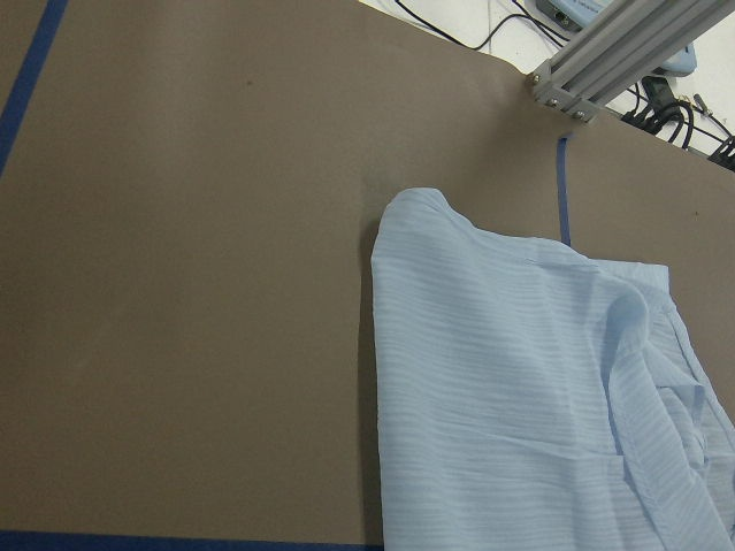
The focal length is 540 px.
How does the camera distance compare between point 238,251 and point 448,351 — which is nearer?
point 238,251

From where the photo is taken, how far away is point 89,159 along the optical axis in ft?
0.986

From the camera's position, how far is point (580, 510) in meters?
0.360

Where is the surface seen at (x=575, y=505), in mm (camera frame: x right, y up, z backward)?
(141, -156, -360)

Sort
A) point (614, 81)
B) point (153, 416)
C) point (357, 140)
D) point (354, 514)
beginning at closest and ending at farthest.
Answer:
point (153, 416) → point (354, 514) → point (357, 140) → point (614, 81)

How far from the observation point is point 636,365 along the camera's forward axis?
1.420 feet

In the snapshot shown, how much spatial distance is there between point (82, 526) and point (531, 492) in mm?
262

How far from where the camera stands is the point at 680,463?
41.7 centimetres

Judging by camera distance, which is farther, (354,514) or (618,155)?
(618,155)

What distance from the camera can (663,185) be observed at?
0.537 meters

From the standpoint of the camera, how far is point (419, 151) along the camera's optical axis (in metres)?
0.411

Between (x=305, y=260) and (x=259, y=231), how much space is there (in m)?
0.033

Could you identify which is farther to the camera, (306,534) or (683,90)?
(683,90)

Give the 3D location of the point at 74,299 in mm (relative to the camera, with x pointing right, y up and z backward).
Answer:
(-150, -12, -274)

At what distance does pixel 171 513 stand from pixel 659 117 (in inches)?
28.82

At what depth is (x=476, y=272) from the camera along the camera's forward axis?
39.2 centimetres

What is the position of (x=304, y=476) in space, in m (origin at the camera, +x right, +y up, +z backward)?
(-0.035, -0.111, -0.294)

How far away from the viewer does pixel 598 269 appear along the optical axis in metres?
0.445

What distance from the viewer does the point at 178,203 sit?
0.315 m

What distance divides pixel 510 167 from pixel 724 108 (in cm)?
66.0

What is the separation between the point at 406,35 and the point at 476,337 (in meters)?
0.259

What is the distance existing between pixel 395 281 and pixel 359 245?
0.112ft

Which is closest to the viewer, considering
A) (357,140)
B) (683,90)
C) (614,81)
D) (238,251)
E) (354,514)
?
(354,514)
